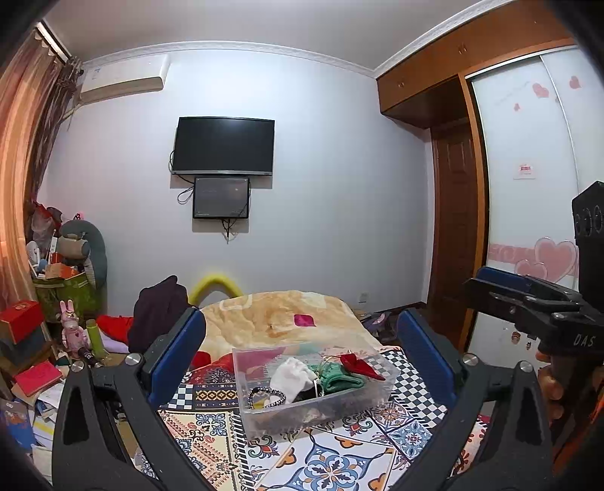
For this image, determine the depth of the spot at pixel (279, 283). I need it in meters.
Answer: 1.79 m
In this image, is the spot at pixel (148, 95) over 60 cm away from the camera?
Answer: yep
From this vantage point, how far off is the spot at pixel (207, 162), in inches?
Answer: 57 in
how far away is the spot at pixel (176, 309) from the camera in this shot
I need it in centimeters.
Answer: 86 cm
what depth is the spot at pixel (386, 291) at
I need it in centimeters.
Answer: 218 cm
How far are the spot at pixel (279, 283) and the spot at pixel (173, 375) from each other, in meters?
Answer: 1.75 m
